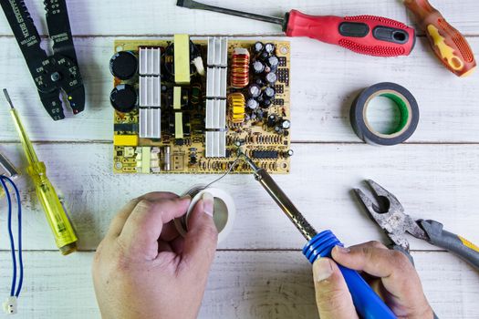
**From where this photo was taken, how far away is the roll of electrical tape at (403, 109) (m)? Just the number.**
0.515

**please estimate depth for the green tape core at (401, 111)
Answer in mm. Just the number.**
520

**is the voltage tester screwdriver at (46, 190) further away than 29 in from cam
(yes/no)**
No.

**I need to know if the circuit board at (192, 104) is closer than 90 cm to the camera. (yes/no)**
Yes.

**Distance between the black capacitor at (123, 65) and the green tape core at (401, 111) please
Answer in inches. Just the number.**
9.2

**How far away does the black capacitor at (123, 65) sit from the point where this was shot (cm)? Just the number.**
50.5

